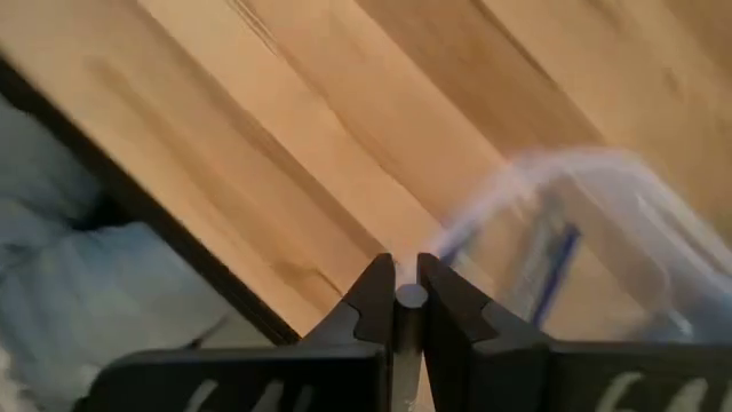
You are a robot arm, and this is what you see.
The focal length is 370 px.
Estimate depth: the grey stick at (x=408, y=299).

8.5 centimeters

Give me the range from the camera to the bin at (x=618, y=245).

20.8 centimeters

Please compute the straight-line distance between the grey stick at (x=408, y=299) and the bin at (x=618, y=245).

18.0 centimeters

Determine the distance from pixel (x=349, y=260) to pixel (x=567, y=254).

13.1 centimeters

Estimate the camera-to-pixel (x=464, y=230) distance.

22.2 centimeters

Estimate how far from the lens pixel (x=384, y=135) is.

21.4 centimeters

